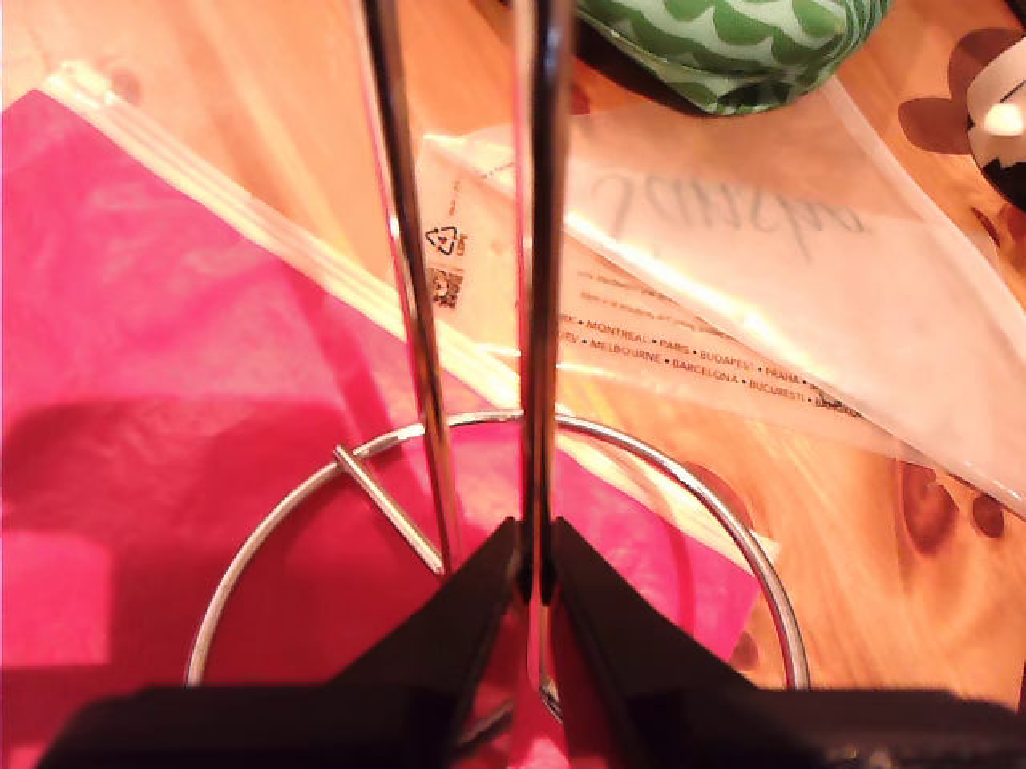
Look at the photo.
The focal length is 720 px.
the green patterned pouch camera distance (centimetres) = 23.8
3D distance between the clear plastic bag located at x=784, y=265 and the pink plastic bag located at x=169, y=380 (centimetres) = 20.3
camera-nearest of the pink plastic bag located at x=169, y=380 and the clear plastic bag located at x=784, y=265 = pink plastic bag
